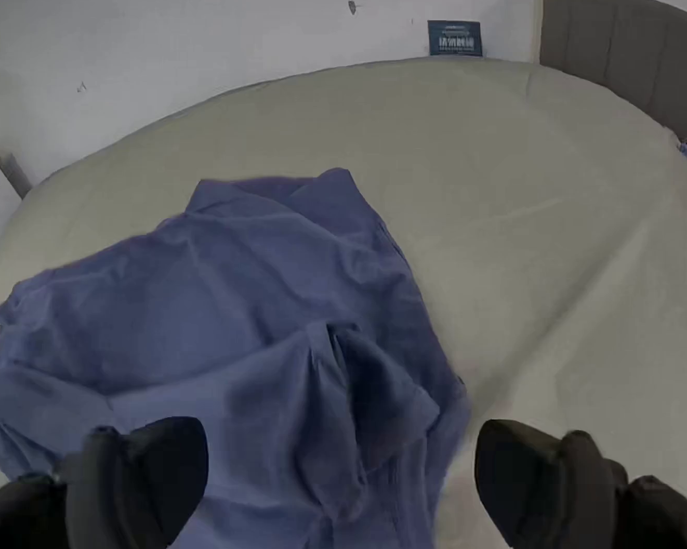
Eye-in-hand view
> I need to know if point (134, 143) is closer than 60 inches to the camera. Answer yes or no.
Yes.
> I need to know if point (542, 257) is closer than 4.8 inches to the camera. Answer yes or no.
No.
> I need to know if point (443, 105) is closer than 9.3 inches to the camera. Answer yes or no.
No.
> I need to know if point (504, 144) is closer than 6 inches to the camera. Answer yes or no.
No.
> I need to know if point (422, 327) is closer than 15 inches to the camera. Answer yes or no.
Yes.
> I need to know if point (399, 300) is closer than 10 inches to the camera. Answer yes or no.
Yes.
